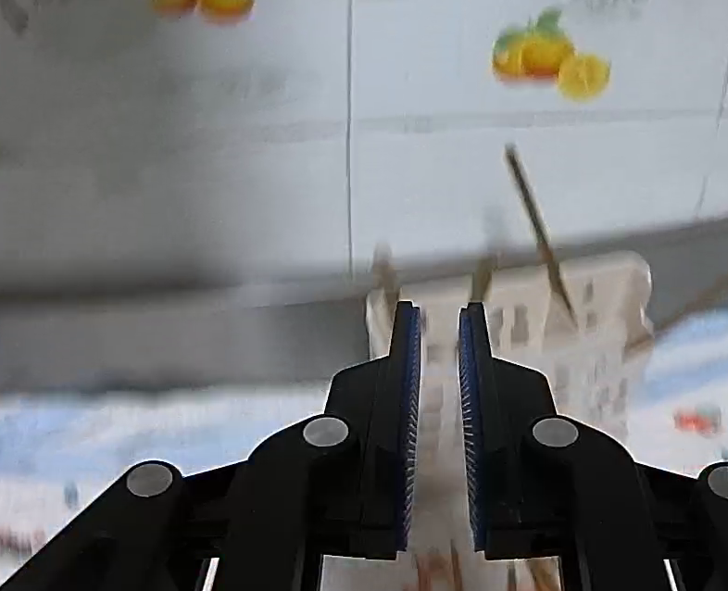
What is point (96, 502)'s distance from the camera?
0.071 m

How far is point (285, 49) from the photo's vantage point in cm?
33.1

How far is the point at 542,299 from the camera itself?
0.373m

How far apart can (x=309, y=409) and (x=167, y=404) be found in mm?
111

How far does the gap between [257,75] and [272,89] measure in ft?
0.046

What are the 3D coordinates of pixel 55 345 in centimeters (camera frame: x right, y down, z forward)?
(-23.9, 5.0, 39.7)

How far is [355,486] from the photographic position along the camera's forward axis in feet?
0.261

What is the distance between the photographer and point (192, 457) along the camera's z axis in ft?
1.359

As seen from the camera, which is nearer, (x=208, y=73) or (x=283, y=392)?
(x=208, y=73)

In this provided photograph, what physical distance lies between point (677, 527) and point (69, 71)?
1.246 ft

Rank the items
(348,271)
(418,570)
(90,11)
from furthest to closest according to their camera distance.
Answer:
(348,271) → (418,570) → (90,11)

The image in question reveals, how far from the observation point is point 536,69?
0.366m

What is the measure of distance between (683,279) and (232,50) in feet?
1.447

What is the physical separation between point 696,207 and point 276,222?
1.254ft

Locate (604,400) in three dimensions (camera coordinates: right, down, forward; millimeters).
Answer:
(162, 78, 367)

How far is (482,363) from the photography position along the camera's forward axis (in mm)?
98

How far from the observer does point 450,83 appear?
14.24 inches

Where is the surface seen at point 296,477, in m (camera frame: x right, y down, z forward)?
(-0.010, 0.026, 0.077)

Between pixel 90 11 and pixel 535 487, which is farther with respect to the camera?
pixel 90 11

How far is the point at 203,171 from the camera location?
370 millimetres

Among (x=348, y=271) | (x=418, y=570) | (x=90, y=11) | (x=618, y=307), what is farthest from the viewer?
(x=348, y=271)

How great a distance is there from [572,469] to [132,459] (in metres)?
0.411

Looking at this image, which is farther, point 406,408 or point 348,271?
point 348,271
